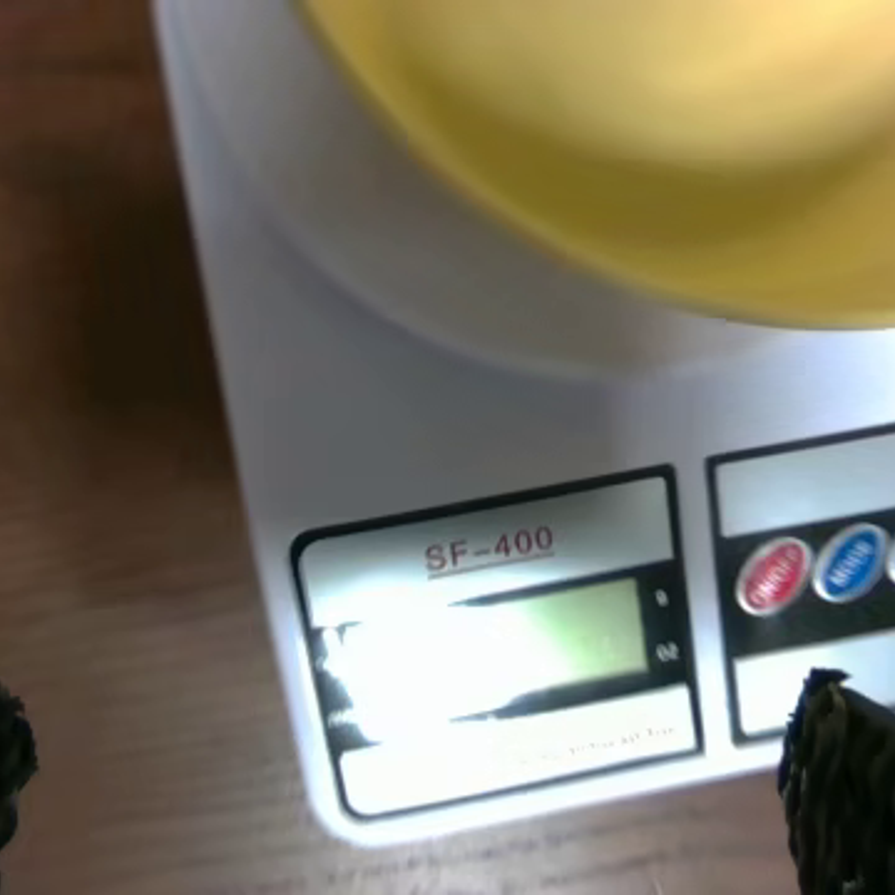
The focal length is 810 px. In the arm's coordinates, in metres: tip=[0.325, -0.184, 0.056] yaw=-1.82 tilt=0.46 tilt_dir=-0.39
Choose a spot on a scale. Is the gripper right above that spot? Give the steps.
Scale: pixel (615, 505)
Going straight down, the gripper lands at: (388, 641)
Error right in the image ≈ 0.039 m
Error up in the image ≈ 0.024 m
Image right, in the arm's axes = (cos(yaw), sin(yaw)) = (cos(-1.82), sin(-1.82)) = (-0.247, -0.969)
Image up, in the arm's axes = (-sin(yaw), cos(yaw)) = (0.969, -0.247)
Move = error right × image right + error up × image up = 0.039 × (-0.247, -0.969) + 0.024 × (0.969, -0.247) = (0.014, -0.044) m
New position = tip + move = (0.325, -0.184) + (0.014, -0.044) = (0.339, -0.228) m
Length of the move = √(0.014² + (-0.044)²) = 0.046 m
Lined up (within 0.02 m)? 0.046 ≥ 0.02, so no
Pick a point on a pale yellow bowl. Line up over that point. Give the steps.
Pale yellow bowl: pixel (814, 162)
Going straight down, the gripper lands at: (388, 641)
Error right in the image ≈ 0.060 m
Error up in the image ≈ 0.076 m
Image right, in the arm's axes = (cos(yaw), sin(yaw)) = (cos(-1.82), sin(-1.82)) = (-0.247, -0.969)
Image up, in the arm's axes = (-sin(yaw), cos(yaw)) = (0.969, -0.247)
Move = error right × image right + error up × image up = 0.060 × (-0.247, -0.969) + 0.076 × (0.969, -0.247) = (0.059, -0.077) m
New position = tip + move = (0.325, -0.184) + (0.059, -0.077) = (0.384, -0.261) m
Length of the move = √(0.059² + (-0.077)²) = 0.097 m
Lined up before moving (within 0.02 m)? 0.097 ≥ 0.02, so no
